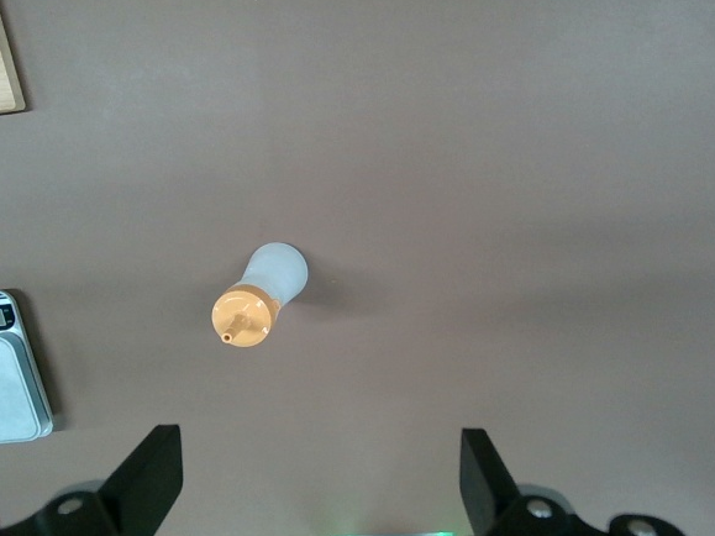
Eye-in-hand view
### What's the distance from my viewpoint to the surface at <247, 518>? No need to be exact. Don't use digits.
sixty-seven centimetres

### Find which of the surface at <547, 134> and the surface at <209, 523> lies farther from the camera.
the surface at <209, 523>

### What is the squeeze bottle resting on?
The squeeze bottle is on a plain grey surface.

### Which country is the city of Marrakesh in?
Morocco

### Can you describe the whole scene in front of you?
A pale squeeze bottle with an orange cap lies on a plain grey surface, with my two dark gripper fingers at the bottom of the view. At the left edge, a pale device with a small display and the corner of a light wood-coloured object are partly in view.

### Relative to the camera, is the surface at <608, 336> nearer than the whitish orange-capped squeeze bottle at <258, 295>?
no

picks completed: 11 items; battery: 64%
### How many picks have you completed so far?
11 items

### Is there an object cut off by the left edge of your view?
Yes, objects are cut off by the left edge.

